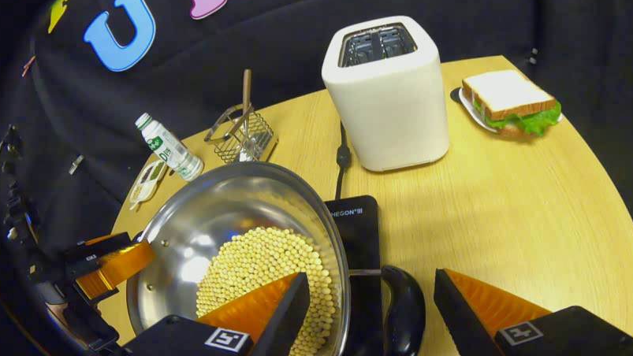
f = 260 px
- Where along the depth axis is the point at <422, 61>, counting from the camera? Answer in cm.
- 19.1cm
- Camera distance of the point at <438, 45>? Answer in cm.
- 54.2cm
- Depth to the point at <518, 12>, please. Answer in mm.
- 391mm
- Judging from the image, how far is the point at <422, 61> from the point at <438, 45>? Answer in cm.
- 51.1cm
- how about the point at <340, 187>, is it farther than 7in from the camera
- yes
